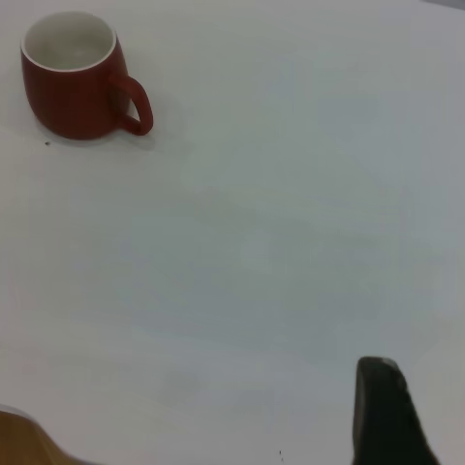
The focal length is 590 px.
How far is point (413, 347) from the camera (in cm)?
50.3
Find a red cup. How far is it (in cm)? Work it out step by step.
Location: (79, 89)
Opposite edges: (32, 107), (124, 60)
Span in pixels = √((124 - 32)² + (107 - 60)²) = 103 px
Physical span ≈ 9.8 cm
Depth = focal length × physical span / span in pixels = 590 × 9.8 / 103 = 56.1 cm
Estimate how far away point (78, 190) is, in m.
0.554
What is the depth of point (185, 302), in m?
0.506
